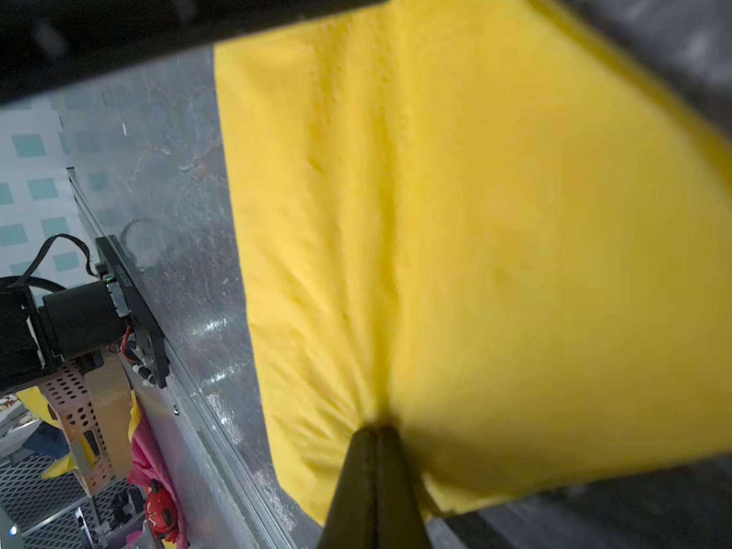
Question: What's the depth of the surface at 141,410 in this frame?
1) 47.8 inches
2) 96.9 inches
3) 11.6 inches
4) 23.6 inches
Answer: 4)

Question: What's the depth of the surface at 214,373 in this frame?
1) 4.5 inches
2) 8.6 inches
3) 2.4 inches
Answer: 2)

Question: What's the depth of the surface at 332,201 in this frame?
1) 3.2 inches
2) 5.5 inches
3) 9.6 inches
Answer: 1)

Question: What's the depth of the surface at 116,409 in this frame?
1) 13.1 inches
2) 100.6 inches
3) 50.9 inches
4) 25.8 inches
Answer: 4)

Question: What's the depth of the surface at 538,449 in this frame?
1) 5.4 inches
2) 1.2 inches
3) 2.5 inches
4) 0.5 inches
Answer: 3)

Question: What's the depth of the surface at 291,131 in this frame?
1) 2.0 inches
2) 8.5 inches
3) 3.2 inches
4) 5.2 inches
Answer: 3)

